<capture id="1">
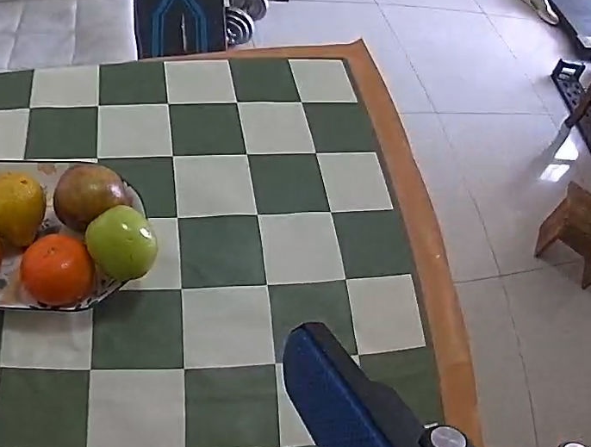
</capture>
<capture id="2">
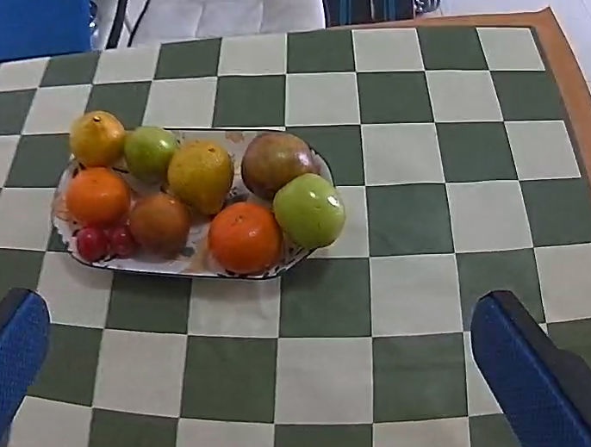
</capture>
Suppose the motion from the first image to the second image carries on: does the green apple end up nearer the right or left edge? Right
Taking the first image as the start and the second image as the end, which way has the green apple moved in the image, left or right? Right
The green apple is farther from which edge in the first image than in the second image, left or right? Right
